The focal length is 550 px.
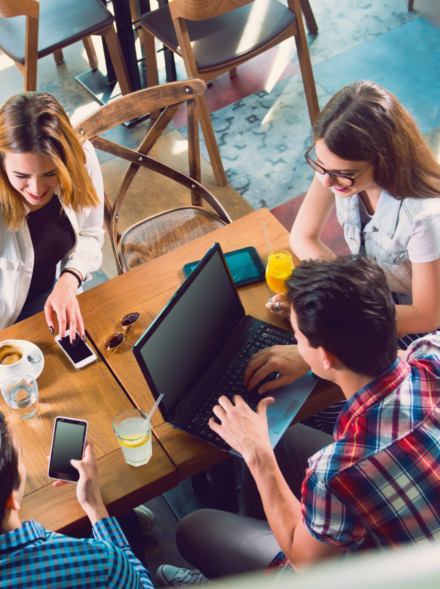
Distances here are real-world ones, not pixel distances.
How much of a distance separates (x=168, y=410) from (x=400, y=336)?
2.45ft

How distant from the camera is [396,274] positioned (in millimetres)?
1720

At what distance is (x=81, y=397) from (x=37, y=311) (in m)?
0.62

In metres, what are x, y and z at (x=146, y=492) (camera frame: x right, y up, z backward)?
(-0.17, -0.46, -1.27)

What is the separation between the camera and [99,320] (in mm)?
1565

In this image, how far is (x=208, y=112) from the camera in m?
3.37

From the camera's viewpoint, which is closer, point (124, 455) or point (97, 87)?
point (124, 455)

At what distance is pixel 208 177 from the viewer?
3.08m

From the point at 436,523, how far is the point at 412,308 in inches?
28.2

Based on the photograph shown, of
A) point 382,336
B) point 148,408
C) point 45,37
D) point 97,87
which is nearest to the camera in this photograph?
point 382,336

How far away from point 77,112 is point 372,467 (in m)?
3.03

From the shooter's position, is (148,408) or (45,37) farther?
(45,37)

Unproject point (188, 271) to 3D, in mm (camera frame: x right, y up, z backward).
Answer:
(-94, 70, -1649)

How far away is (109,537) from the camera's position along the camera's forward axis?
1173 millimetres

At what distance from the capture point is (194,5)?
2373 mm

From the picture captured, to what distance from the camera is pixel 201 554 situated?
1368mm

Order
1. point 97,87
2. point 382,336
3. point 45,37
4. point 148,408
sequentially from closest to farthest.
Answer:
point 382,336 → point 148,408 → point 45,37 → point 97,87

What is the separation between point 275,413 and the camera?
138cm

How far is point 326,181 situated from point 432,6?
290cm

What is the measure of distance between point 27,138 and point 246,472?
3.64 ft

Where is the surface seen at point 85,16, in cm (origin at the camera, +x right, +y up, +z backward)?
(-71, 147, -291)

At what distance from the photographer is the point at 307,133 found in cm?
321

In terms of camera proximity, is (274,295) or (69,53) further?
(69,53)
